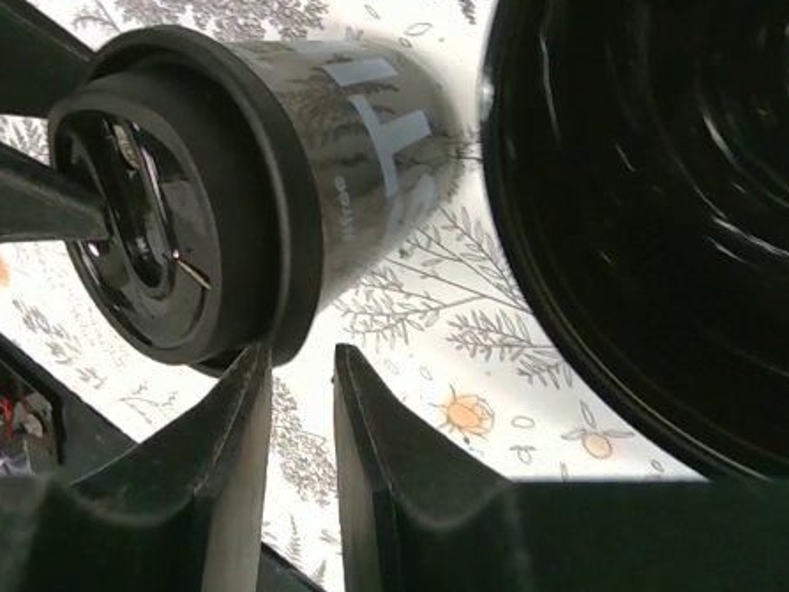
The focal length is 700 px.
Query: tool tip to the black lid at pixel <184, 276>, distance please
Result: Distance is 32mm.
